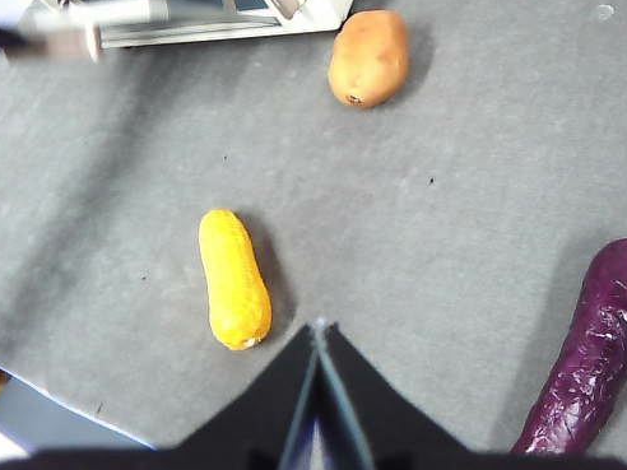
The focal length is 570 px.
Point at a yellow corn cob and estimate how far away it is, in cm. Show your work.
Pixel: (238, 294)
Opposite edges: (207, 282), (260, 275)
Size in pixels = sqrt((260 - 207)**2 + (282 - 275)**2) = 53 px
Physical size ~ 4.2 cm
Depth = focal length * physical size / size in pixels = 570 * 4.2 / 53 = 45.2 cm
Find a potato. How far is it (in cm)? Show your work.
Pixel: (368, 69)
Opposite edges: (368, 12), (368, 107)
Size in pixels = 107 - 12 = 95 px
Physical size ~ 7.8 cm
Depth = focal length * physical size / size in pixels = 570 * 7.8 / 95 = 46.8 cm
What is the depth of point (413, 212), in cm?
43.4
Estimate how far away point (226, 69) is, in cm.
61.4
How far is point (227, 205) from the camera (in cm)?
52.3
